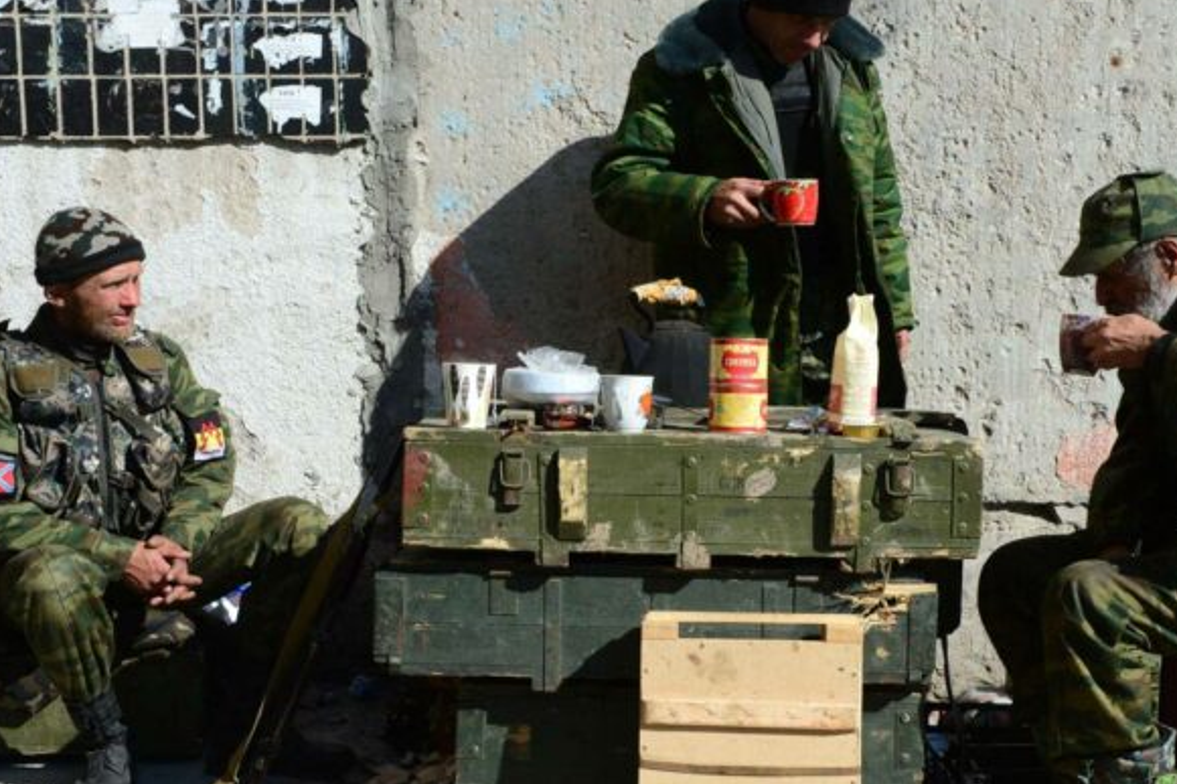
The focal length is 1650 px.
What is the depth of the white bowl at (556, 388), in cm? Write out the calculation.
Edge pixels: (499, 386), (600, 386)
True span ~ 24.2 cm
Span in pixels = 600 - 499 = 101 px
Distance = focal length * true span / span in pixels = 1650 * 24.2 / 101 = 395.3 cm
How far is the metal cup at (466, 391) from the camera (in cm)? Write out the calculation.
Edge pixels: (469, 361), (469, 429)
True span ~ 16.3 cm
Span in pixels = 429 - 361 = 68 px
Distance = focal length * true span / span in pixels = 1650 * 16.3 / 68 = 395.5 cm
